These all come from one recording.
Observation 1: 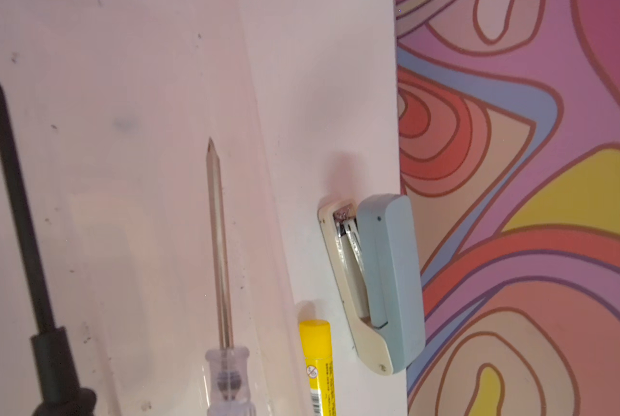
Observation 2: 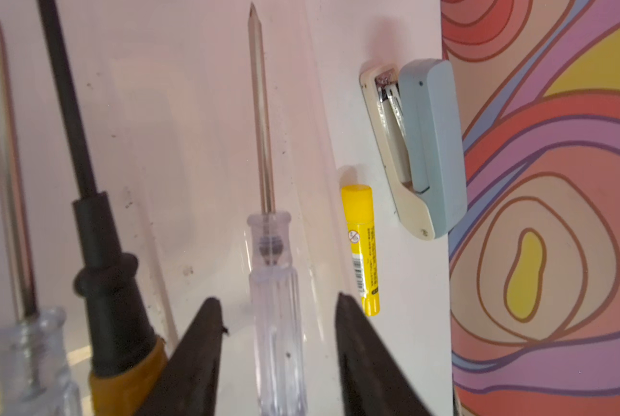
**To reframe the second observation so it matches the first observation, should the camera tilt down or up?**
up

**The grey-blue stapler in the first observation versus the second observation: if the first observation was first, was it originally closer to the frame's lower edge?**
yes

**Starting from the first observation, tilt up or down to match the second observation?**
down

